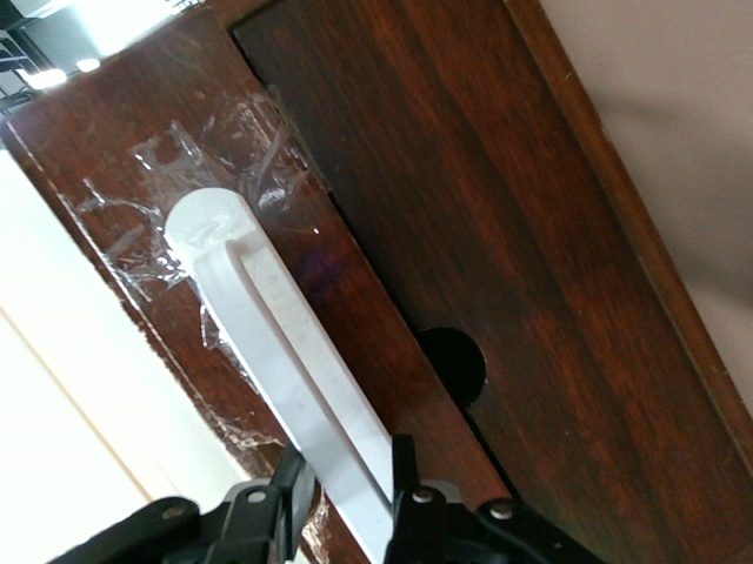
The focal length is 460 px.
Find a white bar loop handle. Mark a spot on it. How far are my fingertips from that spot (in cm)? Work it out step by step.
Where the fingertips would meet: at (345, 434), depth ~ 16.3 cm
White bar loop handle: at (257, 306), depth ~ 13.3 cm
Ahead = object depth - fingertip depth = 13.3 - 16.3 = -3.0 cm
Right of the fingertips ~ -2.4 cm
Down from the fingertips ~ -4.7 cm
Distance = sqrt(ahead**2 + right**2 + down**2) = sqrt((-3.0)**2 + (-2.4)**2 + (-4.7)**2) = 6.1 cm
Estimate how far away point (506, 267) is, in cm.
20.4
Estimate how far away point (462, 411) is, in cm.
21.1
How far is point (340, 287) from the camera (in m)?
0.17
